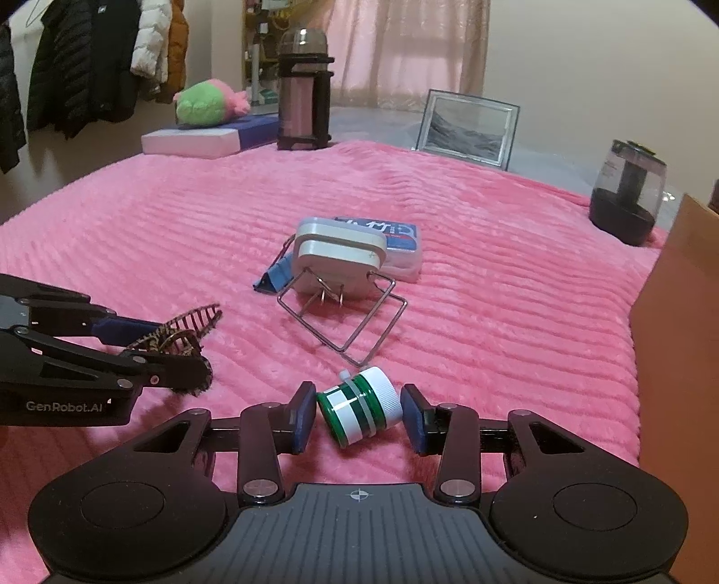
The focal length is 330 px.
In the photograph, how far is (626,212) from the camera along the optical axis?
1.239 feet

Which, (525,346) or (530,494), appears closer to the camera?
(530,494)

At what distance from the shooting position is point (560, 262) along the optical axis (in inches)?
11.94

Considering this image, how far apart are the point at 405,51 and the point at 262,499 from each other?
2237 millimetres

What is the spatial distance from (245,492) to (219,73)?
6.938 ft

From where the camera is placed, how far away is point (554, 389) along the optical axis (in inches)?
6.99

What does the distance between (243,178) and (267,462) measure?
52.7 centimetres

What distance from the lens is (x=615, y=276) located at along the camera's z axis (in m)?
0.285

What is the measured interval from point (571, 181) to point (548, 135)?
0.459 metres

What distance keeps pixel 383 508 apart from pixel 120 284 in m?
0.313

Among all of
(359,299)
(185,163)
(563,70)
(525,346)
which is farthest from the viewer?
(563,70)

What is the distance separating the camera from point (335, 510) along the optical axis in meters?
0.052

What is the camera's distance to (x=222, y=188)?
1.514ft

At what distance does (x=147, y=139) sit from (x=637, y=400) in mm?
1067

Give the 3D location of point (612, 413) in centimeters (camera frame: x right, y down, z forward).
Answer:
(15.8, 6.4, 15.7)

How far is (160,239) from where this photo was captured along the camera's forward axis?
0.332m

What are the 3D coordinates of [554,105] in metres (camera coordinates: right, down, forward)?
(0.710, -0.735, 0.896)

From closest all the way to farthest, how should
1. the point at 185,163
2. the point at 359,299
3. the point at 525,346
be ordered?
the point at 525,346 → the point at 359,299 → the point at 185,163

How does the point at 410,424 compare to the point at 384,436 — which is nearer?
the point at 410,424

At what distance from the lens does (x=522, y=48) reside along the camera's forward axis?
0.824m

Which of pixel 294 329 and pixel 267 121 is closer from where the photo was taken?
pixel 294 329

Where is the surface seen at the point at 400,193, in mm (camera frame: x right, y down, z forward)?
(55, -150, 417)

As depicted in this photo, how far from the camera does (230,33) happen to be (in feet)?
4.470
